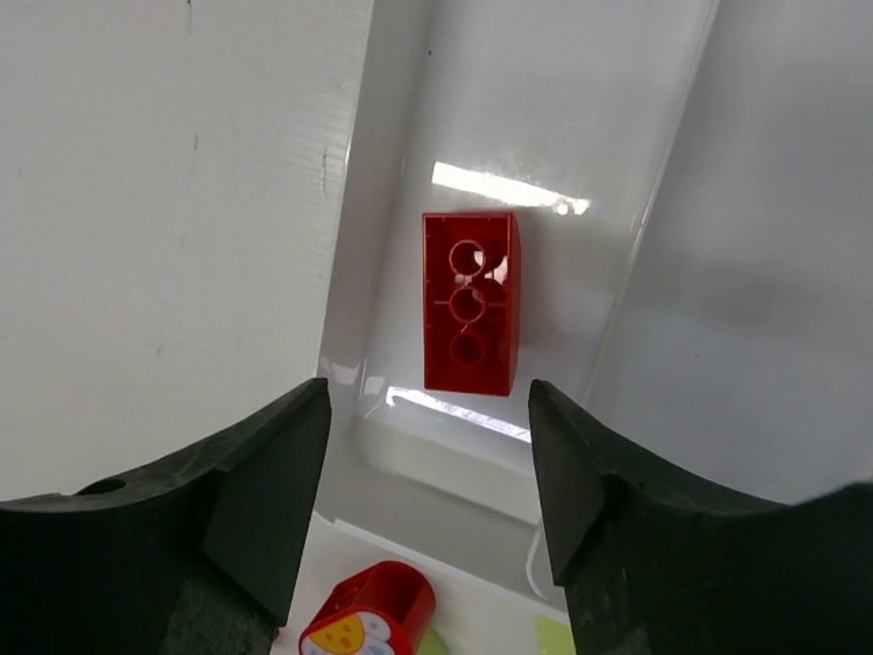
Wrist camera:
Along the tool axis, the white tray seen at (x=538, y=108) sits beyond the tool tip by 9.6 centimetres.
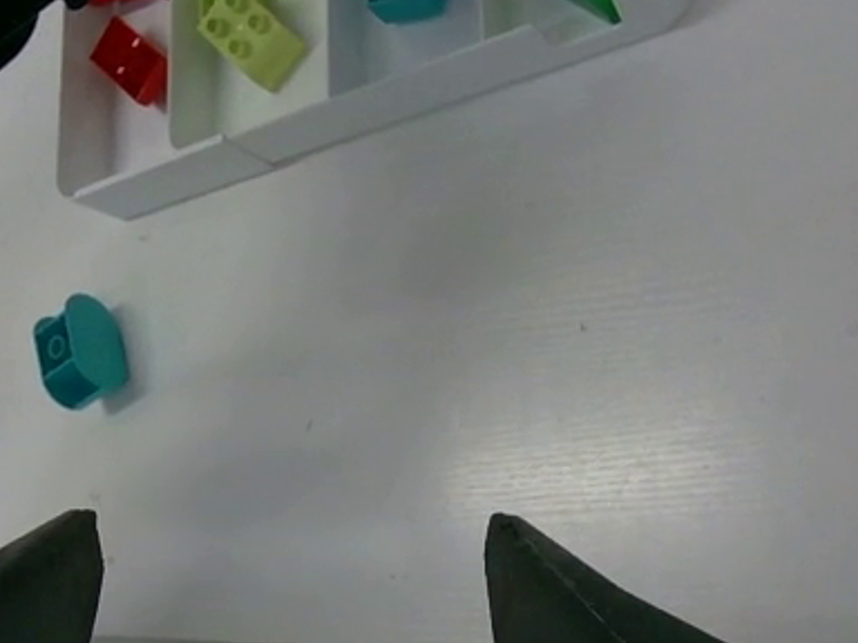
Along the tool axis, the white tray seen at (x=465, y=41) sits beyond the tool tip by 32.6 centimetres.
